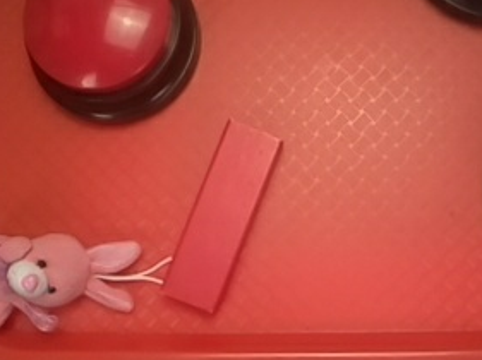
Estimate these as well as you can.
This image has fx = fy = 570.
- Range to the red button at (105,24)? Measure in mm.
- The estimated depth of the red button at (105,24) from the camera is 252 millimetres.
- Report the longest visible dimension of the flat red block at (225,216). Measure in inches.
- The maximum extent of the flat red block at (225,216) is roughly 3.6 inches.
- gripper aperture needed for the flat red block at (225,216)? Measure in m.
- In reality, the flat red block at (225,216) is 0.028 metres wide.
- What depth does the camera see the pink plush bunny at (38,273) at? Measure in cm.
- From the lens, the pink plush bunny at (38,273) is about 25.2 centimetres away.
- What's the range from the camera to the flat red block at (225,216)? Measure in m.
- Measured from the camera, the flat red block at (225,216) is 0.272 metres away.
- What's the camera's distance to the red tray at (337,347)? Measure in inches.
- In camera coordinates, the red tray at (337,347) has a depth of 10.9 inches.
